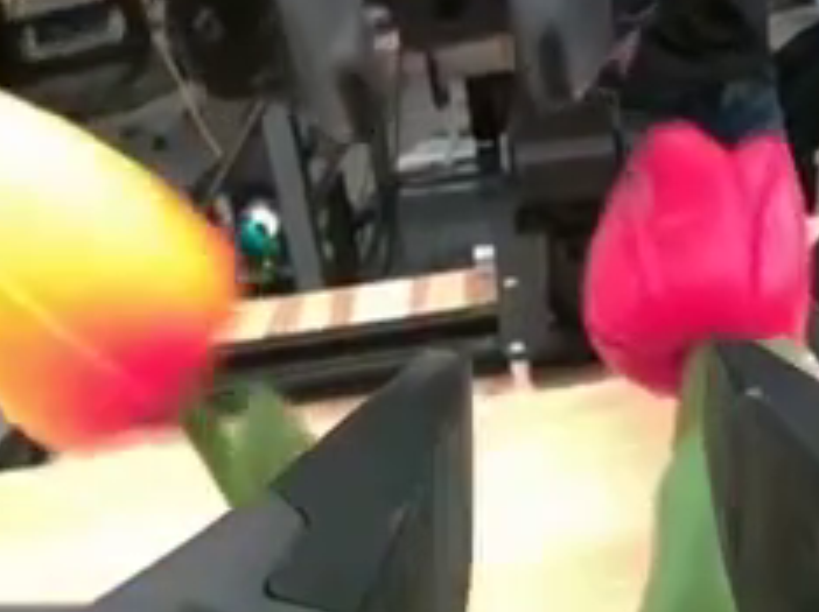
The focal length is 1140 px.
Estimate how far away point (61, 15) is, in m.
0.208
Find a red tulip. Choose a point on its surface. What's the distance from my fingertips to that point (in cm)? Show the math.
Where the fingertips would meet: pixel (598, 393), depth ≈ 11.0 cm
Red tulip: pixel (701, 253), depth ≈ 17.0 cm
Ahead = object depth - fingertip depth = 17.0 - 11.0 = 6.0 cm
Right of the fingertips ≈ 2.1 cm
Down from the fingertips ≈ -1.0 cm
Distance = √(ahead² + right² + down²) = √(6.0² + 2.1² + (-1.0)²) = 6.4 cm
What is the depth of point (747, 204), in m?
0.178
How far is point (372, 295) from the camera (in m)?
0.903
